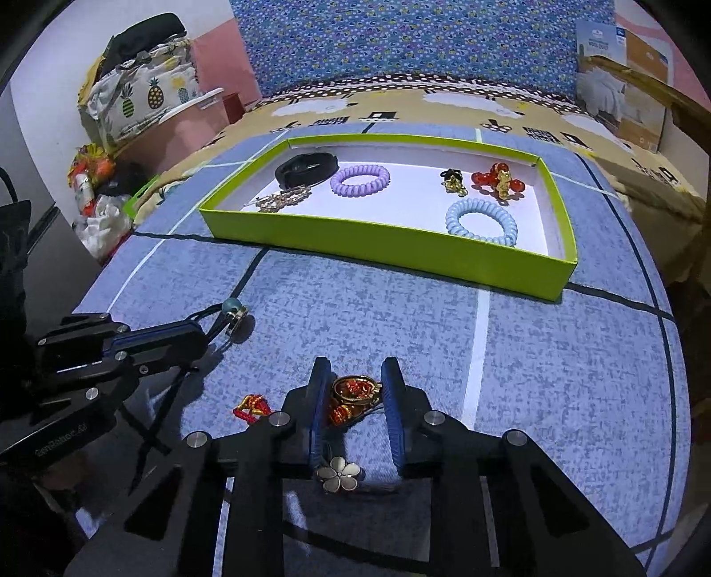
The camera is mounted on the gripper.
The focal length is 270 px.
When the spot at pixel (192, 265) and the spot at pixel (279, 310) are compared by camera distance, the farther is the spot at pixel (192, 265).
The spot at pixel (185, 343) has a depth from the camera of 4.8 inches.
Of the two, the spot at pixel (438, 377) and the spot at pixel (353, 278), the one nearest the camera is the spot at pixel (438, 377).
